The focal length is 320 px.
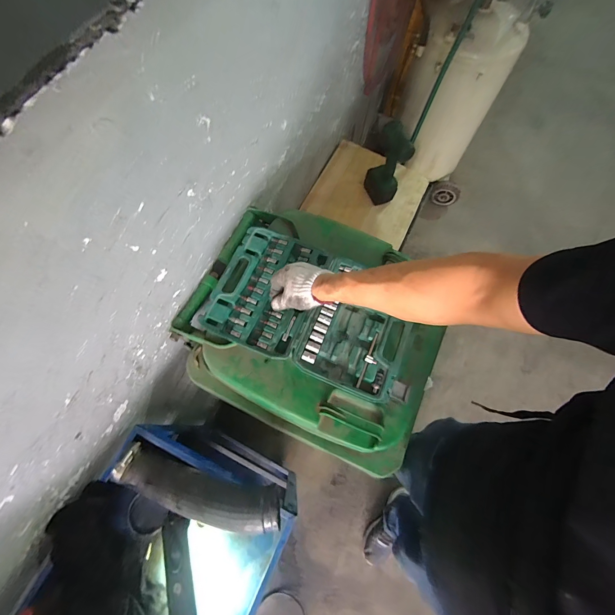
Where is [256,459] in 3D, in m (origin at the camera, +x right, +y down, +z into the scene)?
(-0.185, 0.557, 1.183)

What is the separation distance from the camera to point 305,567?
117.7 centimetres

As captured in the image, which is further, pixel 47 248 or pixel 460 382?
pixel 460 382

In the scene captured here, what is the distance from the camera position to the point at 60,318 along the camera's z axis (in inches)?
16.46

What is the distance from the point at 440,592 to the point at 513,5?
1.749m

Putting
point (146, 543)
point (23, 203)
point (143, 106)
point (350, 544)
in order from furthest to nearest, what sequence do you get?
point (350, 544) → point (146, 543) → point (143, 106) → point (23, 203)

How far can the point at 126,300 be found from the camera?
0.524m

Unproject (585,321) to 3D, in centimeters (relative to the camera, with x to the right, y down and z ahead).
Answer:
(22.3, 1.1, 26.0)

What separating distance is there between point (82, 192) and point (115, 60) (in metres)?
0.148

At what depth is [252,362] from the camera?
0.634 metres

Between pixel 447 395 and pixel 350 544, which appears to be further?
pixel 447 395

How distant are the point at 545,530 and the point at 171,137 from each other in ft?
2.054

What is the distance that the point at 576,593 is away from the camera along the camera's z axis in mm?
237

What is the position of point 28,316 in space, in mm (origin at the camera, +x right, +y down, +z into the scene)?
(-326, 10, 377)

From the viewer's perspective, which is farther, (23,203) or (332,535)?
(332,535)

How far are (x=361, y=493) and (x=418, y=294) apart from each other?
113.9 centimetres

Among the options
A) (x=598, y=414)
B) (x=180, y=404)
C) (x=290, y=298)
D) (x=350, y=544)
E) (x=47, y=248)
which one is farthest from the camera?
(x=350, y=544)

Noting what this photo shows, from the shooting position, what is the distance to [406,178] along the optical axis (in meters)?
1.311

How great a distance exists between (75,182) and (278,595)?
4.641 feet

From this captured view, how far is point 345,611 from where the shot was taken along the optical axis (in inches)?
44.84

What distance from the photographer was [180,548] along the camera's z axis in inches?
23.36

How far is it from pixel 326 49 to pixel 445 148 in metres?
0.813

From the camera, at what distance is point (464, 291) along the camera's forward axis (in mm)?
392
